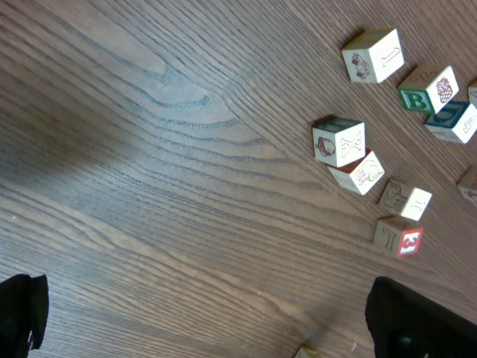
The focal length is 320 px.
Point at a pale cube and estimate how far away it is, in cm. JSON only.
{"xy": [428, 89], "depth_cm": 27.5}
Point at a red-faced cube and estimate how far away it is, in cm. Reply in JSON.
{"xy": [397, 232], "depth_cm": 32.9}
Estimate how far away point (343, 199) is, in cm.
32.2
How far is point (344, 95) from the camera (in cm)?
28.3
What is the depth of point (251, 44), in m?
0.239
